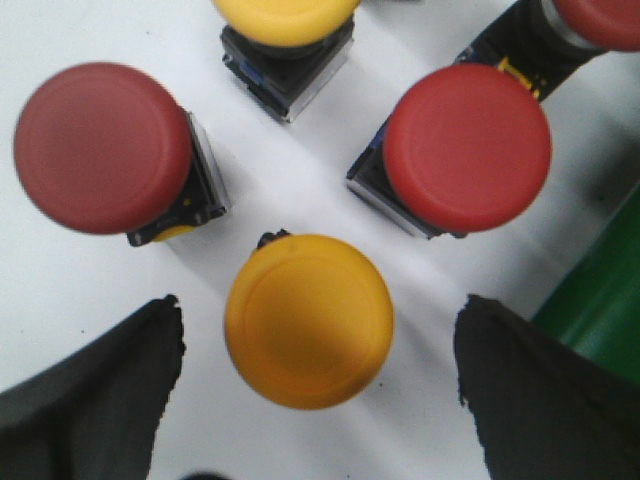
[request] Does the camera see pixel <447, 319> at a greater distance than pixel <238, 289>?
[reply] Yes.
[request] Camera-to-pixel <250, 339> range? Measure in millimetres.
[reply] 106
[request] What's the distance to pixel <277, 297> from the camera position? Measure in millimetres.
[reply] 107
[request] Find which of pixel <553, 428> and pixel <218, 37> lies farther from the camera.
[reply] pixel <218, 37>
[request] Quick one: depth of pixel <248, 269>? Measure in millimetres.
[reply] 110
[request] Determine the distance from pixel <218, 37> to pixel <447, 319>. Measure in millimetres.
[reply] 136
